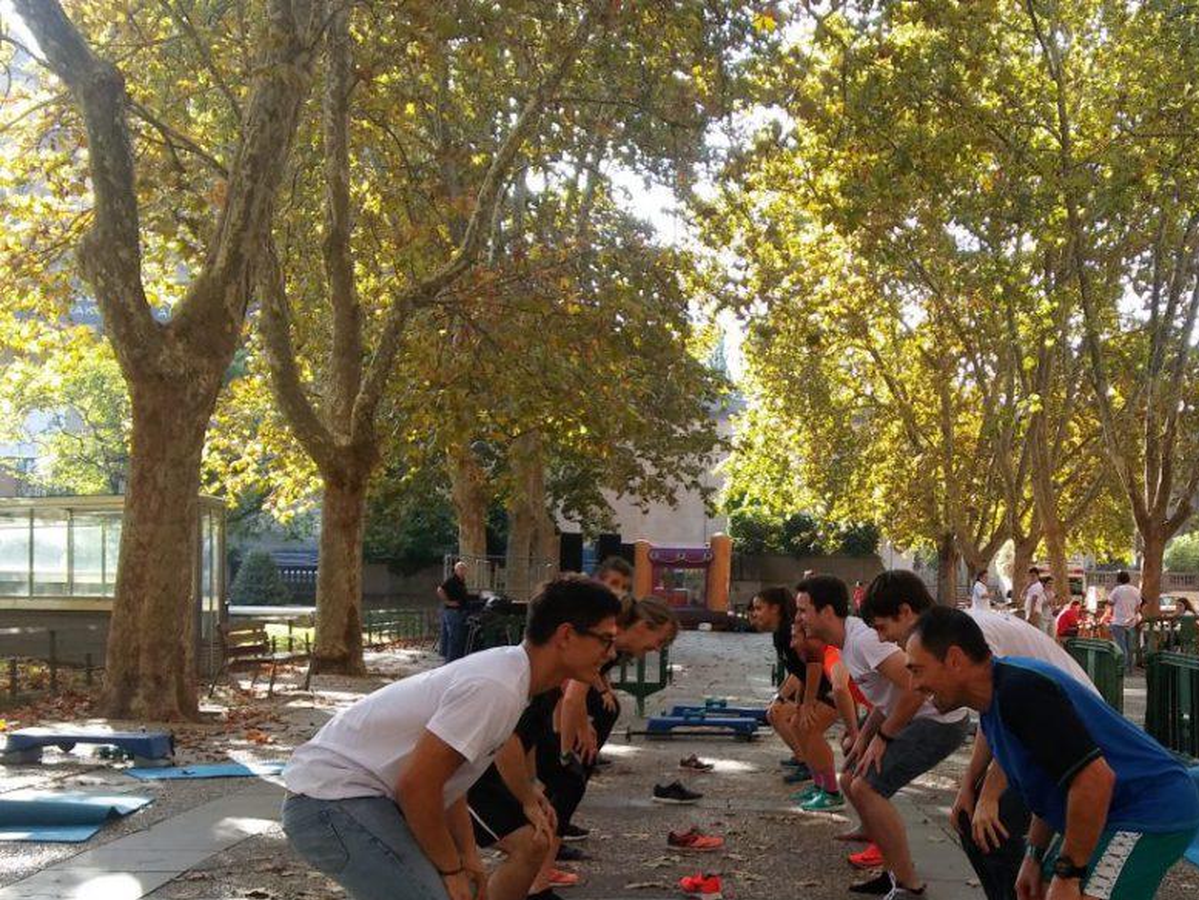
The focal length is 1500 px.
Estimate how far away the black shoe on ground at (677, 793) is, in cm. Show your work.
Opposite edges: (652, 791), (702, 794)
Actual size parallel to the image plane ≈ 35.6 cm
Size in pixels = √((702 − 652)² + (794 − 791)²) = 50 px
Distance from the camera = focal length × actual size / size in pixels = 1500 × 35.6 / 50 = 1068.0 cm
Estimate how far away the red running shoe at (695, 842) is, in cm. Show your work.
Opposite edges: (666, 840), (723, 841)
Actual size parallel to the image plane ≈ 33.6 cm
Size in pixels = √((723 − 666)² + (841 − 840)²) = 57 px
Distance from the camera = focal length × actual size / size in pixels = 1500 × 33.6 / 57 = 884.2 cm
